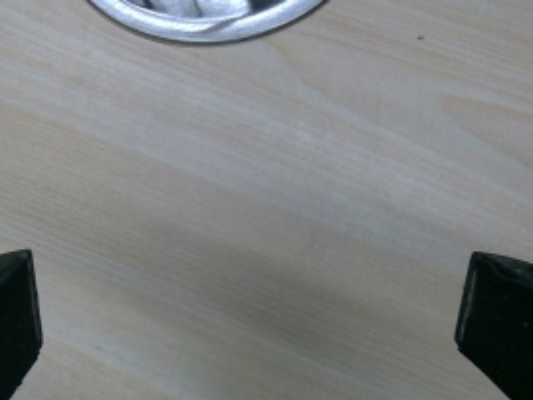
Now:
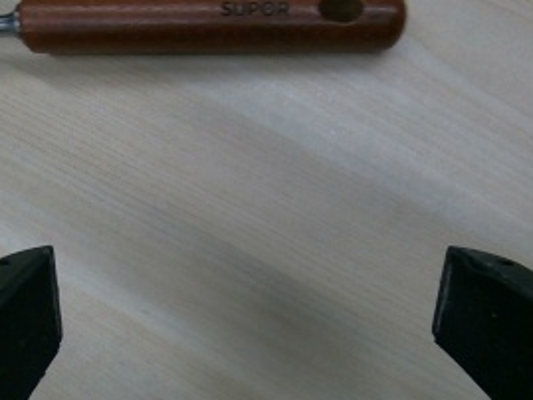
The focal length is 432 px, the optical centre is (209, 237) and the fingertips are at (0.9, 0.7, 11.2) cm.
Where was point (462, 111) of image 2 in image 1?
[359, 143]
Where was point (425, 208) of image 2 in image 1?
[336, 230]
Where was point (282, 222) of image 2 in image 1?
[212, 255]
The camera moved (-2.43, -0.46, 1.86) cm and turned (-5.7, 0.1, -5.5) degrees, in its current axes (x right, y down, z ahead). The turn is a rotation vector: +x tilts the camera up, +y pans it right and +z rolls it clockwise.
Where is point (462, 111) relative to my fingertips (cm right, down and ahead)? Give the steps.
Same point in image 1: (359, 143)
Lens distortion: small
Corrected for the turn = (359, 143) rotated by (5.7, -0.1, 5.5) degrees = (373, 112)
Shift in x = 373 - 462 = -89 px
Pixels from centre = 373 - 209 = 164 px
Depth = (focal length × move right - pixels from centre × move ahead) / shift = (432 × (-2.43) - 164 × 1.86) / (-89) = (-1049.76 - 305.04) / (-89) = -1354.8 / (-89) = 15.2 cm
Right of the camera = (x - centre x) × depth / focal length = (462 - 209) × 15.2 / 432 = 8.9 cm
Down from the camera = (y - centre y) × depth / focal length = (111 - 237) × 15.2 / 432 = -4.4 cm
From the fingertips = (right, down, depth) - fingertips = (8.9, -4.4, 15.2) - (0.9, 0.7, 11.2) = (8.0, -5.1, 4.0) cm
Between the fingers? no
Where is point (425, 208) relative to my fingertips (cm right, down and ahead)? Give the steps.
Same point in image 1: (336, 230)
Lens distortion: small
Corrected for the turn = (336, 230) rotated by (5.7, -0.1, 5.5) degrees = (338, 199)
Shift in x = 338 - 425 = -87 px
Pixels from centre = 338 - 209 = 129 px
Depth = (focal length × move right - pixels from centre × move ahead) / shift = (432 × (-2.43) - 129 × 1.86) / (-87) = (-1049.76 - 239.94) / (-87) = -1289.7 / (-87) = 14.8 cm
Right of the camera = (x - centre x) × depth / focal length = (425 - 209) × 14.8 / 432 = 7.4 cm
Down from the camera = (y - centre y) × depth / focal length = (208 - 237) × 14.8 / 432 = -1.0 cm
From the fingertips = (right, down, depth) - fingertips = (7.4, -1.0, 14.8) - (0.9, 0.7, 11.2) = (6.5, -1.7, 3.6) cm
Between the fingers? no
